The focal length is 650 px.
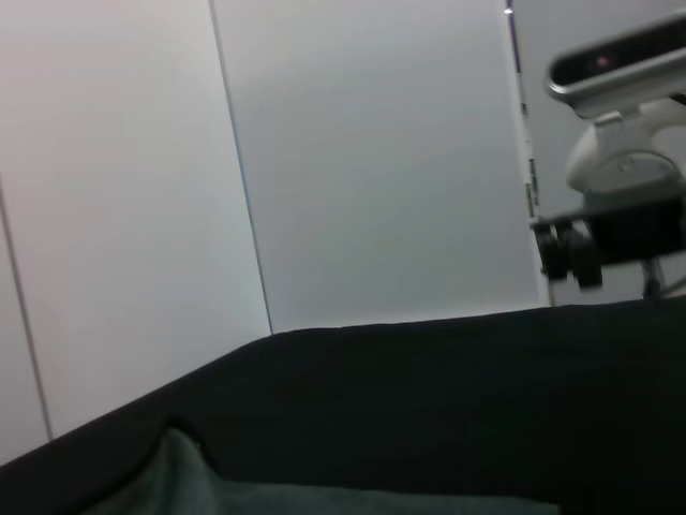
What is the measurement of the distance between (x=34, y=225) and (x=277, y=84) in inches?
15.15

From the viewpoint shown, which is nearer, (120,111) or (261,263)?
(120,111)

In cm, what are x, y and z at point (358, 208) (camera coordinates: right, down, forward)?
(3.0, -6.8, 85.3)

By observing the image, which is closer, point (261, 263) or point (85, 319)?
point (85, 319)

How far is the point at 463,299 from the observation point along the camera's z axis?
0.816 m

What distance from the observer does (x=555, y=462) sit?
39.0 cm

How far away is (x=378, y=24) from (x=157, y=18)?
0.271 m

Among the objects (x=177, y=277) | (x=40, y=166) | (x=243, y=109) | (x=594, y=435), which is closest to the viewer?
(x=594, y=435)

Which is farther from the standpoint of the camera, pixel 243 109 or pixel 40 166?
pixel 243 109

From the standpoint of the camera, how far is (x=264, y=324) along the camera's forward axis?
2.986ft

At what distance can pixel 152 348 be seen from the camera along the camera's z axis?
0.729m

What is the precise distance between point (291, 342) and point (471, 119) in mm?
364

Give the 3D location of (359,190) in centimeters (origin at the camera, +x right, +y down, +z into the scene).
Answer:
(3.1, -9.2, 85.0)

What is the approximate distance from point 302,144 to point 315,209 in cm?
8.9

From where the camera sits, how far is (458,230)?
808mm

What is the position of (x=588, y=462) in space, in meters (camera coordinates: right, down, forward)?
(0.147, 0.117, 0.382)

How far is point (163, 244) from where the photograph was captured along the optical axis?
762 mm

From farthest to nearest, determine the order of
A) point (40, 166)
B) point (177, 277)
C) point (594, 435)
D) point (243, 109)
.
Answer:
point (243, 109) > point (177, 277) > point (40, 166) > point (594, 435)

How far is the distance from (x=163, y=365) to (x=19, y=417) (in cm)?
17.7

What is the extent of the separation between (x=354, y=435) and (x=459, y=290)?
36.6cm

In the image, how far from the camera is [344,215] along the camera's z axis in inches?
33.91

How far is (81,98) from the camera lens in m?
0.690

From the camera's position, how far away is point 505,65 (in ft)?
2.523
